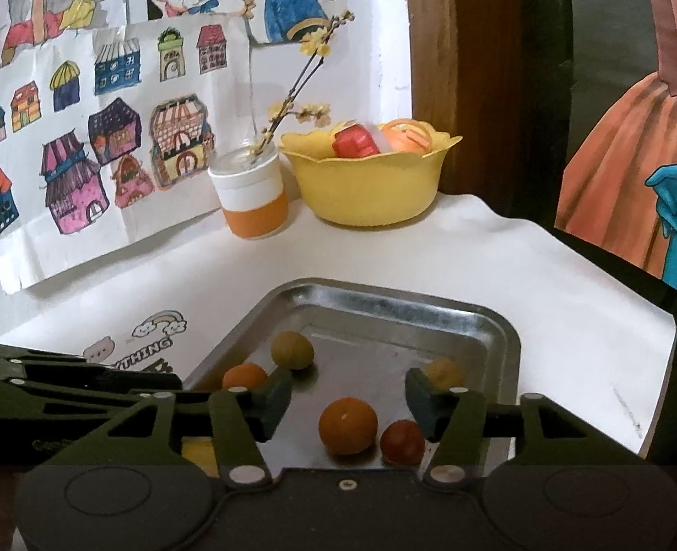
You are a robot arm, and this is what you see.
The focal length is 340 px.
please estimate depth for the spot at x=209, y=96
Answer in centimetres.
35.4 centimetres
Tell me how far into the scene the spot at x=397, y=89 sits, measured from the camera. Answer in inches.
18.8 inches
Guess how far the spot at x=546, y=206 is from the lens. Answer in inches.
22.4 inches
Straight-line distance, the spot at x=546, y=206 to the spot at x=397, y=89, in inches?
14.2 inches
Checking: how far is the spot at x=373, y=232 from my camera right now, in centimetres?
40.0 centimetres
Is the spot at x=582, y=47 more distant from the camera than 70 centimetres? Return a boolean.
false
